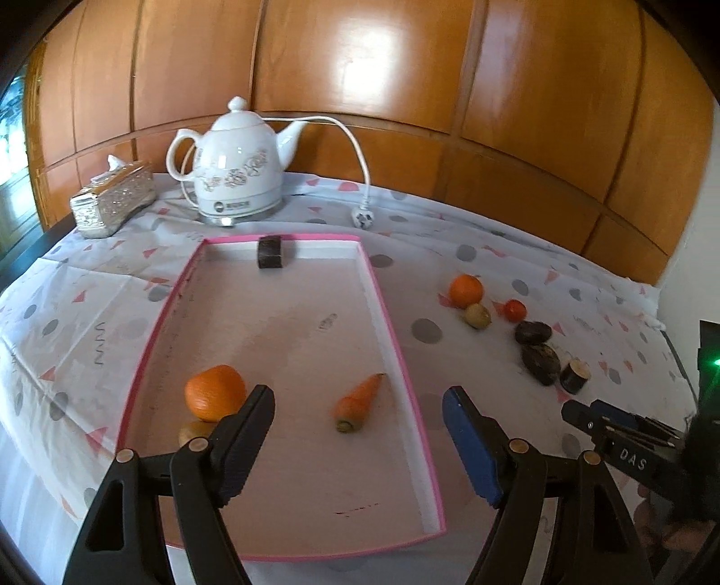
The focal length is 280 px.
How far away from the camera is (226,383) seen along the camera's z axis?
5.83 inches

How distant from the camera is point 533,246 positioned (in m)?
0.47

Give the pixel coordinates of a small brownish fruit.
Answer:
(195, 431)

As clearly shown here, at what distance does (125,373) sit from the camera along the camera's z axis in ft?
0.55

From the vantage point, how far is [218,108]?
0.39m

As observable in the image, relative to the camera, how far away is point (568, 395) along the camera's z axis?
0.22 metres

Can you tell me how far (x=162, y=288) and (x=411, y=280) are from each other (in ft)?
0.92

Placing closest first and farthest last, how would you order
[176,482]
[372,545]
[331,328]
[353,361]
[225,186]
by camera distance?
[176,482], [372,545], [353,361], [331,328], [225,186]

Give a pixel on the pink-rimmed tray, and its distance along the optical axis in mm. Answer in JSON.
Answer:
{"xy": [360, 330], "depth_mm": 237}

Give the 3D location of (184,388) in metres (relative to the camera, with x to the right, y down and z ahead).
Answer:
(-0.127, 0.055, 0.169)

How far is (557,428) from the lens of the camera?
0.609 feet

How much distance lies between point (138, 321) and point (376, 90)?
1.580 ft

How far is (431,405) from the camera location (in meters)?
0.19

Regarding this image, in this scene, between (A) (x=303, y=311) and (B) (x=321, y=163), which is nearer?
(A) (x=303, y=311)

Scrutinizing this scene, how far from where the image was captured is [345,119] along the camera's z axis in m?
0.40

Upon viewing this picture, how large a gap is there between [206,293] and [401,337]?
0.19 meters

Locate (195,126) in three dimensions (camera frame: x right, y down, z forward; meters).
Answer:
(-0.348, -0.403, 0.416)

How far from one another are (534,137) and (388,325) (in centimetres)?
46.7

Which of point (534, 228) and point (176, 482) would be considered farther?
point (534, 228)
